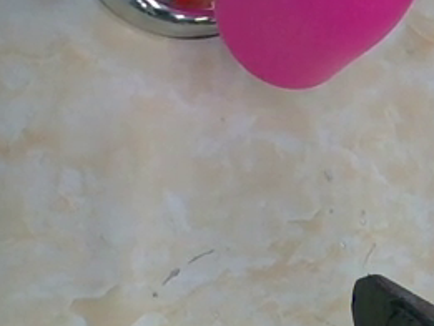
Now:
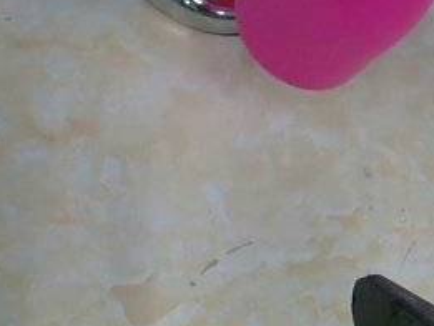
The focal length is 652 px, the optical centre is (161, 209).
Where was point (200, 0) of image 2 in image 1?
[158, 5]
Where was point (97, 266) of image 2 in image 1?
[57, 281]
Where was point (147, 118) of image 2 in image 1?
[105, 127]
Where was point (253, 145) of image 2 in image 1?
[214, 151]
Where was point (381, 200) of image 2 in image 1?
[342, 203]
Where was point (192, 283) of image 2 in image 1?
[154, 294]
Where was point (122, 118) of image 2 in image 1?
[80, 128]
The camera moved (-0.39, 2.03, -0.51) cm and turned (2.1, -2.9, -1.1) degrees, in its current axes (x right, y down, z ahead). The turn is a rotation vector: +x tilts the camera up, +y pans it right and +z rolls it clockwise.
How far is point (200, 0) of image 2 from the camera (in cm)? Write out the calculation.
Match in image 1: (158, 5)
Lens distortion: small
Corrected for the turn = (158, 5) rotated by (-2.1, 2.9, 1.1) degrees = (195, 31)
Disparity in y = 31 - 0 = 31 px
Pixels from centre = 31 - 209 = -178 px
Depth = (focal length · move down - pixels from centre · move ahead) / disparity = (652 · 2.03 - (-178) · (-0.51)) / 31 = (1323.56 - 90.78) / 31 = 1232.78 / 31 = 39.8 cm
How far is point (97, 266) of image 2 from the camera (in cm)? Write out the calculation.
Match in image 1: (57, 281)
Lens distortion: small
Corrected for the turn = (57, 281) rotated by (-2.1, 2.9, 1.1) degrees = (89, 303)
Disparity in y = 303 - 266 = 37 px
Pixels from centre = 303 - 209 = 94 px
Depth = (focal length · move down - pixels from centre · move ahead) / disparity = (652 · 2.03 - 94 · (-0.51)) / 37 = (1323.56 - (-47.94)) / 37 = 1371.5 / 37 = 37.1 cm
